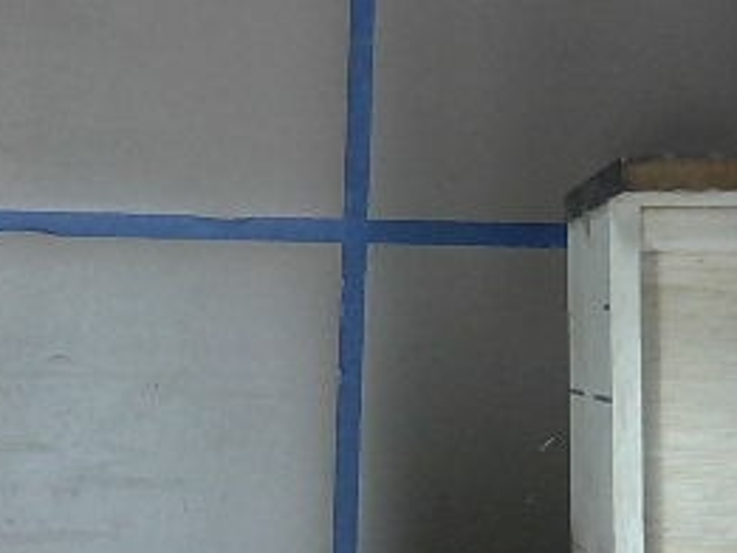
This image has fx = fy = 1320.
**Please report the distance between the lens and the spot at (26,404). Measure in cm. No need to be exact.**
53 cm

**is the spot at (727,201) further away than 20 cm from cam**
Yes

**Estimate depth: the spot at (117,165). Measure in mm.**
526 mm

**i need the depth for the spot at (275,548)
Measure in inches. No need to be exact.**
21 in

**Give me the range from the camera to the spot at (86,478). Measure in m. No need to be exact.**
0.53 m

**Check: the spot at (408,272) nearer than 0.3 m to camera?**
No

